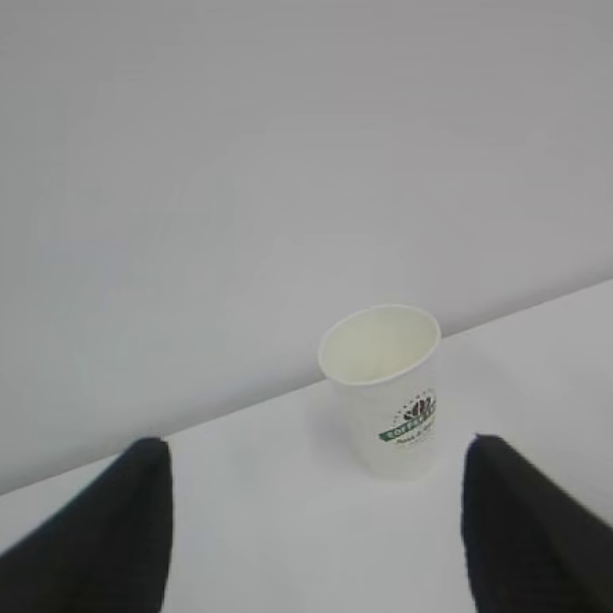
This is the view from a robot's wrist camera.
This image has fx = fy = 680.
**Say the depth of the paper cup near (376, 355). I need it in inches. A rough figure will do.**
21 inches.

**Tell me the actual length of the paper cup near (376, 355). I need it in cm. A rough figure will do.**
13 centimeters.

